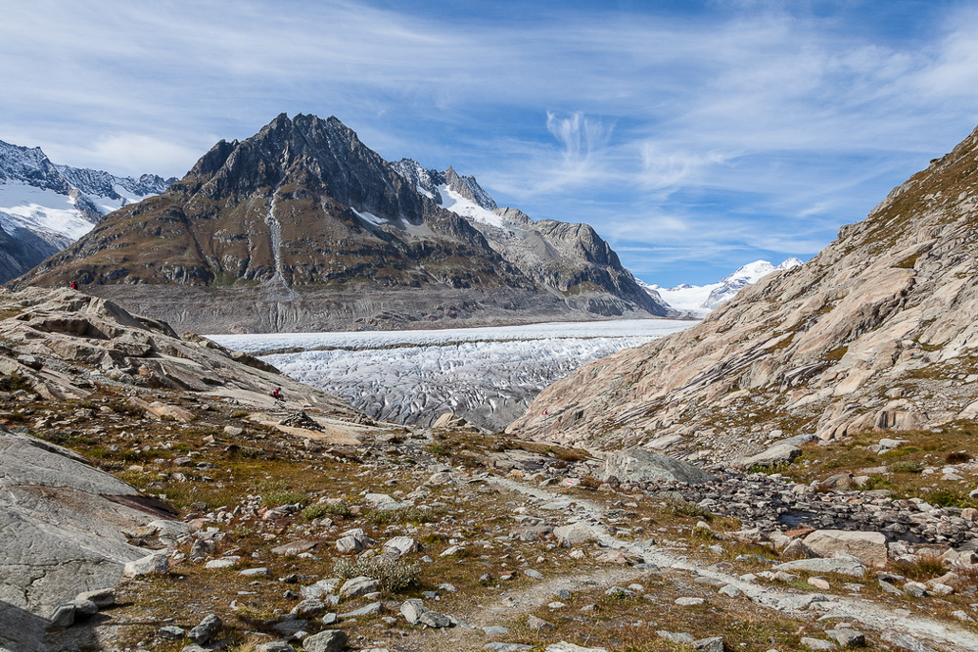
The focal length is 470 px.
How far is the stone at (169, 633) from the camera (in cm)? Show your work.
Edges: (157, 632), (185, 634)
Physical size ≈ 37.1 cm
Size in pixels = √((185 - 157)² + (634 - 632)²) = 28 px
Distance = focal length × physical size / size in pixels = 470 × 37.1 / 28 = 622.8 cm
